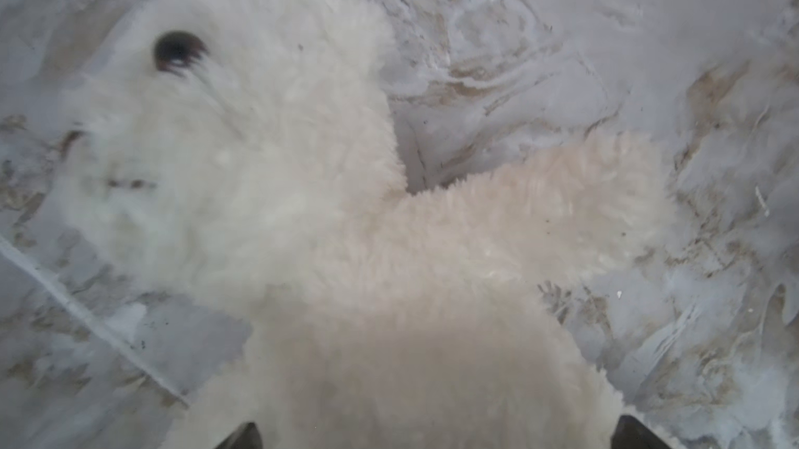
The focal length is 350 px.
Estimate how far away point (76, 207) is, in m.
0.096
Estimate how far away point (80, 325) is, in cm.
17.4
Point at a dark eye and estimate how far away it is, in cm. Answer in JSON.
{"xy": [179, 48], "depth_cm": 10.5}
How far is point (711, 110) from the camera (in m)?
0.227
